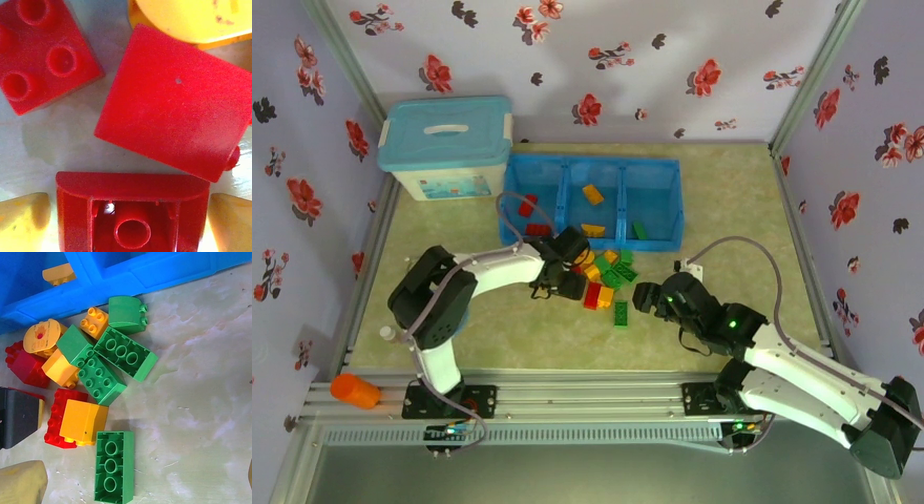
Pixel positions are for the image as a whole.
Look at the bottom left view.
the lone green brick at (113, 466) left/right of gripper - Left
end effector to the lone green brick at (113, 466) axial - 3.3 in
